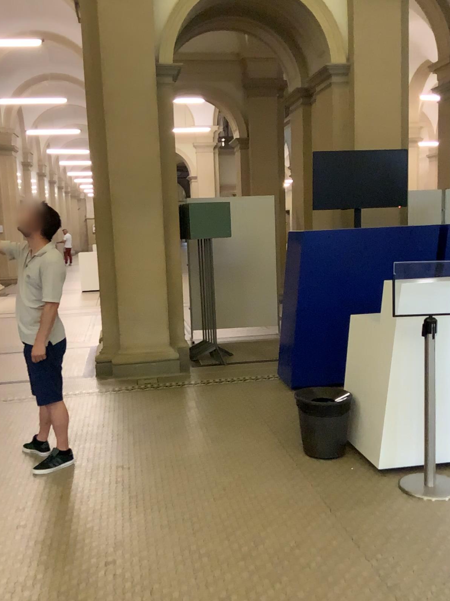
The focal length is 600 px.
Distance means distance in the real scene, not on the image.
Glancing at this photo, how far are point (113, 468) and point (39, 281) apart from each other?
1.28 meters

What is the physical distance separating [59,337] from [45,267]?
1.55 feet

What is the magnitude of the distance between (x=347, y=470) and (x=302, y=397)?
619mm

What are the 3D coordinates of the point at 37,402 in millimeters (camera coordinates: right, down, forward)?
(-1215, 662, 3859)

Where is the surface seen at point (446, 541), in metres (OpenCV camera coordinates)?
(1.05, 1.14, 2.83)

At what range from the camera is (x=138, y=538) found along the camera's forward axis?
295cm

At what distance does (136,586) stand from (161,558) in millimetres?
225

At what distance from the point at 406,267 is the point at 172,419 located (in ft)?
7.49

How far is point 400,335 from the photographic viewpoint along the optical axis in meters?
3.49

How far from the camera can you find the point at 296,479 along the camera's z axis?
3.58 meters

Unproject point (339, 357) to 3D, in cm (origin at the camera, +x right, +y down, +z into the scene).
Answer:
(79, 40, 416)

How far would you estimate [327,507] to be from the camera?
3.20m

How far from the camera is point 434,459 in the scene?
370 cm

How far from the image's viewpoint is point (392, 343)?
3.48 meters

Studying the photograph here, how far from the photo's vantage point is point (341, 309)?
13.4 ft

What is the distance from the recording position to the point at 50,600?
2.49 meters

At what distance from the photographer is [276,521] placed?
121 inches
